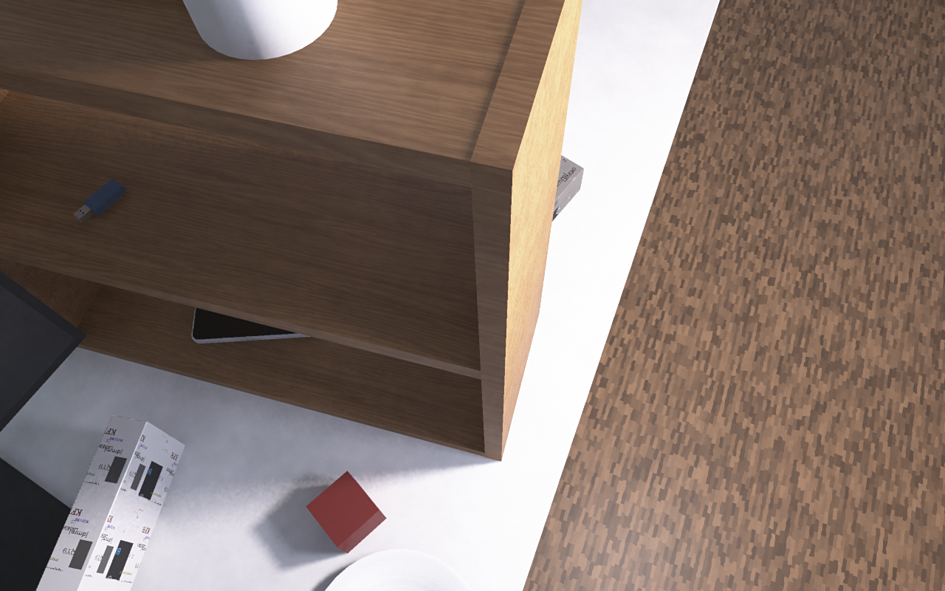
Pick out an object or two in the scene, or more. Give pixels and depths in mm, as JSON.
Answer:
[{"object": "plug", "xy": [100, 200], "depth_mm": 550}]

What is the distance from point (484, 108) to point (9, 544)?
0.693 m

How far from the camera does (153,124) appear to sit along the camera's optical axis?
59.8 centimetres

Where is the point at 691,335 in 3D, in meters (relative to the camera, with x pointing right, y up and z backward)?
(0.527, -0.097, -1.634)

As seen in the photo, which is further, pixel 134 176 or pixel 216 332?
pixel 216 332

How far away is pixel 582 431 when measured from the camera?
1536 millimetres

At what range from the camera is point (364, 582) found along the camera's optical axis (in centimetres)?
65.0

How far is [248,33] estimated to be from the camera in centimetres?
28.8

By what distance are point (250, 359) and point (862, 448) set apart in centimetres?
136.5

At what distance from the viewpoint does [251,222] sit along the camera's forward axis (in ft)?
1.798

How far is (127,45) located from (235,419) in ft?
1.670

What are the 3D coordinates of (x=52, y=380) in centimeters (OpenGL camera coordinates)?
(-47.4, -9.6, -76.6)

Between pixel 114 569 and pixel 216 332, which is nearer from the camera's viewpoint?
pixel 114 569

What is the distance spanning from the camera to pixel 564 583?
1.394 metres

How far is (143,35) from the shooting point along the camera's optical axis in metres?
0.310

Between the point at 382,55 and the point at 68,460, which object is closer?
the point at 382,55

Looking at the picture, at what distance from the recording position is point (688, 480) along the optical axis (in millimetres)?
1481

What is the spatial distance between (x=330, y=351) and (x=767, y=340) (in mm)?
1226
